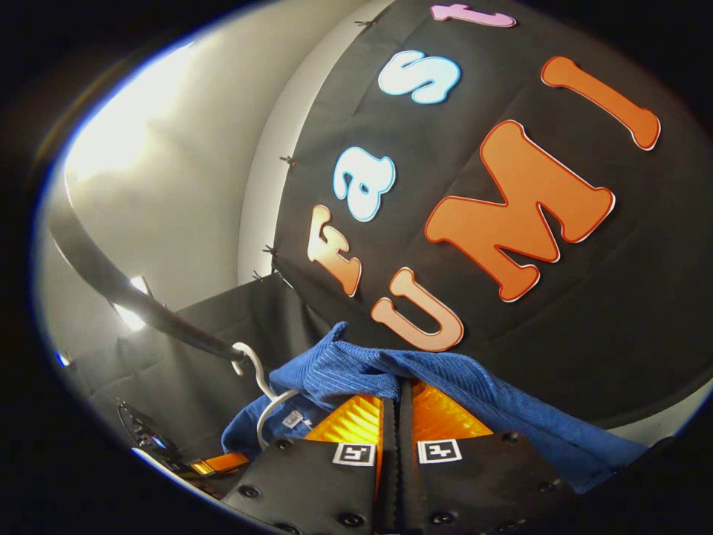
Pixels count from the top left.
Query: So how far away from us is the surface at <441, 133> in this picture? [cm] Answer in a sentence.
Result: Seen from the camera, the surface at <441, 133> lies at a depth of 44.9cm.
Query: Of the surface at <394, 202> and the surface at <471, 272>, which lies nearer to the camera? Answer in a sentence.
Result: When the surface at <394, 202> and the surface at <471, 272> are compared by distance to the camera, the closer is the surface at <471, 272>.
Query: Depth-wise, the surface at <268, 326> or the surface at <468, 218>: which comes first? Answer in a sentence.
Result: Between the surface at <268, 326> and the surface at <468, 218>, the one closer to the camera is the surface at <468, 218>.
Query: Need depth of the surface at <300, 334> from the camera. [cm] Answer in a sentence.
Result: The range from the camera to the surface at <300, 334> is 97.5cm.
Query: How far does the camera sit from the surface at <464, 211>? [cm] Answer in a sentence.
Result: The camera sees the surface at <464, 211> at a depth of 47.3cm.
